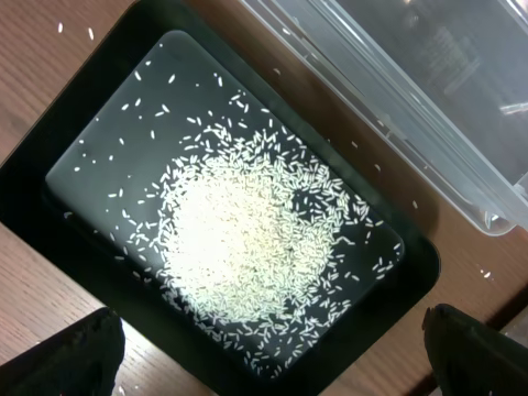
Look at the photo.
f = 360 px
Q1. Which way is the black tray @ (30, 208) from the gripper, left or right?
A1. Left

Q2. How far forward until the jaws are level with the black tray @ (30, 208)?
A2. 160 mm

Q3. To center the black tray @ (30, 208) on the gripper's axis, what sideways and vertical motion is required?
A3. Left: 177 mm; down: 49 mm

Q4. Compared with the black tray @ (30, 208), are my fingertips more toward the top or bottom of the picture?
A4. Bottom

